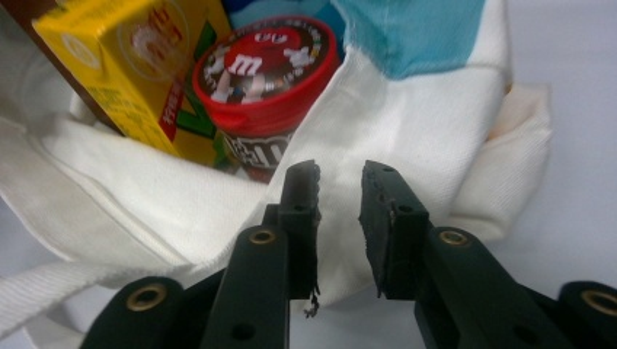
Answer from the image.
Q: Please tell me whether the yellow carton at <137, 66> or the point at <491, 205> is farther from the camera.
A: yellow carton at <137, 66>
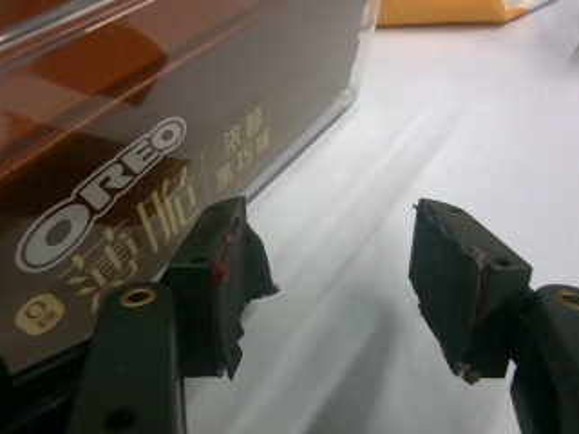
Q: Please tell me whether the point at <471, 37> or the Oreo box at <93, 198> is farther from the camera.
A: point at <471, 37>
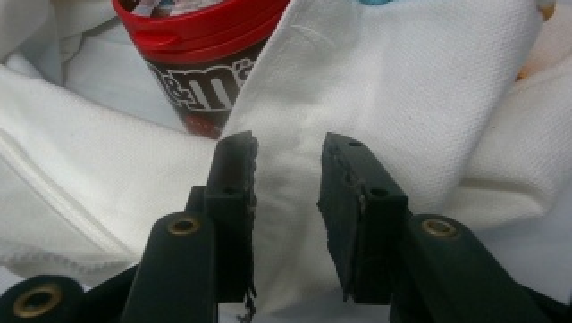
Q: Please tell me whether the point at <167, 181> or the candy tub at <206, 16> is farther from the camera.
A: point at <167, 181>
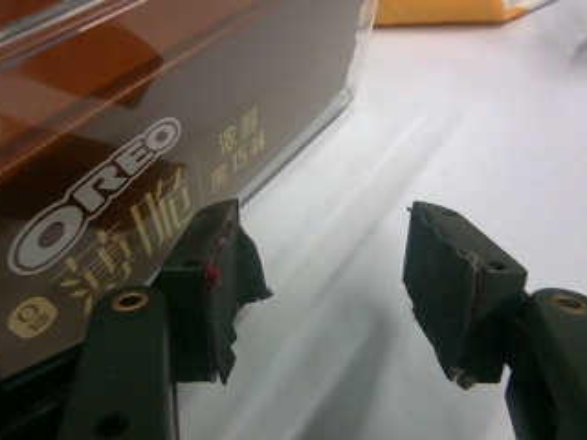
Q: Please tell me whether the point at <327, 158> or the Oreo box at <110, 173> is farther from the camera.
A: point at <327, 158>
